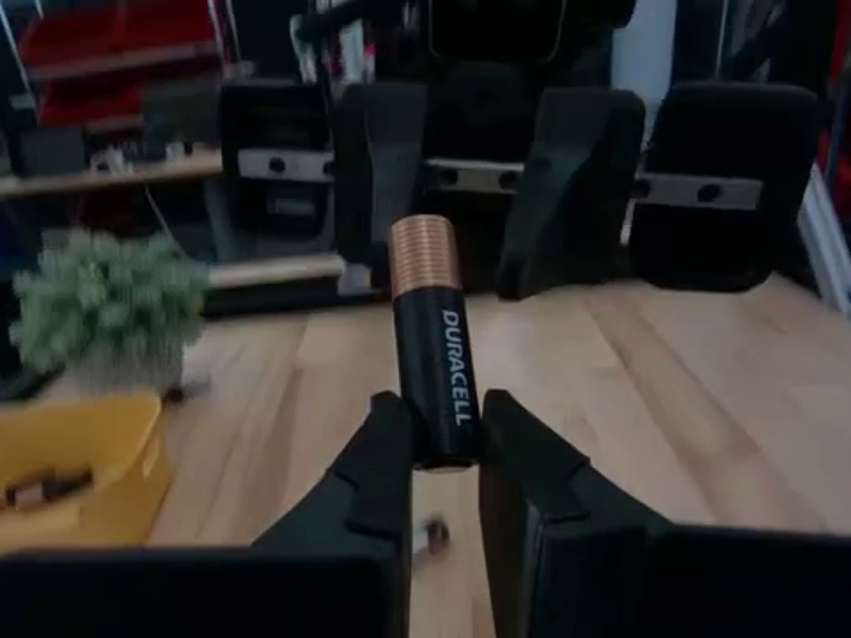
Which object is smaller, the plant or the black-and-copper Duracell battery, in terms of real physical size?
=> black-and-copper Duracell battery
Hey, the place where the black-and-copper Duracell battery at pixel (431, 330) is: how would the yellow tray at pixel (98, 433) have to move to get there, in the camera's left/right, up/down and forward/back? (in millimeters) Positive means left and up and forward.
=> (-201, 76, -300)
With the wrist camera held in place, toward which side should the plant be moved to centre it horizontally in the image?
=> right
